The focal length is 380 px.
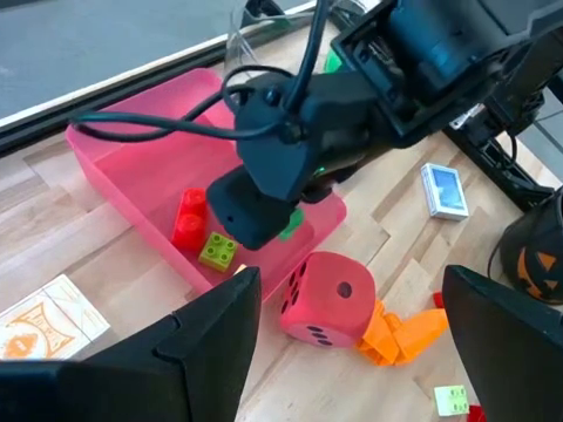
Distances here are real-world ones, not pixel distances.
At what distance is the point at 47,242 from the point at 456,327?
40.5 centimetres

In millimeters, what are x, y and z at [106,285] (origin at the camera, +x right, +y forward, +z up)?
(-172, 392, -74)

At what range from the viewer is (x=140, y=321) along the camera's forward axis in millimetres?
387

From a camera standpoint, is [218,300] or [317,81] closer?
[218,300]

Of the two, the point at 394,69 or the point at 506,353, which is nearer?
the point at 506,353

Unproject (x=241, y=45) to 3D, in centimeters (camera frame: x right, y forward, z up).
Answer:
(-4.8, 47.0, 20.2)

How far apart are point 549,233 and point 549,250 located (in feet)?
0.08

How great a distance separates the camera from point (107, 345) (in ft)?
1.21

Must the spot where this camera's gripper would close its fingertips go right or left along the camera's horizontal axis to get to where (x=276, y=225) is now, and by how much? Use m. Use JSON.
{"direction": "left", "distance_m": 0.025}

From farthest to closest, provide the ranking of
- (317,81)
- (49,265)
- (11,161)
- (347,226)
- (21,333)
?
(347,226), (11,161), (49,265), (21,333), (317,81)

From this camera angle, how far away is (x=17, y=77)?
1.39 m

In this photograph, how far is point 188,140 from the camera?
499 mm

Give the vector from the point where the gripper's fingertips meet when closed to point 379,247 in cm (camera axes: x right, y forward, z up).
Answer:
(11.7, 41.6, -3.2)

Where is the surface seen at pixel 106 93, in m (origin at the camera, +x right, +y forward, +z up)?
(-0.208, 0.478, 0.141)

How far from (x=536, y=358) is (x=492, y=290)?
0.84 inches

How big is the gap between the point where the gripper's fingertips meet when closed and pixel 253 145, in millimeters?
143

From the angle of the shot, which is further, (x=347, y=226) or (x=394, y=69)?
(x=347, y=226)

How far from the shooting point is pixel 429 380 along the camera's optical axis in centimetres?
45.8

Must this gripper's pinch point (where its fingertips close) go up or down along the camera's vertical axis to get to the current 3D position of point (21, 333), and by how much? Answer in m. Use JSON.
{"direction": "down", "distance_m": 0.083}

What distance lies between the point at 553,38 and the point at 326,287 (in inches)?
15.09

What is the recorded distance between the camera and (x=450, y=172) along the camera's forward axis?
622mm

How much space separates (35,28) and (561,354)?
186.9cm

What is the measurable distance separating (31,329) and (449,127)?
677 mm

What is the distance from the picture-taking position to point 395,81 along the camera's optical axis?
8.83 inches

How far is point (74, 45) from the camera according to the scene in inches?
60.23

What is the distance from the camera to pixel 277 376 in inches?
15.87

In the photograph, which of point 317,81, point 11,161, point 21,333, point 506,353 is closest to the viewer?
point 506,353
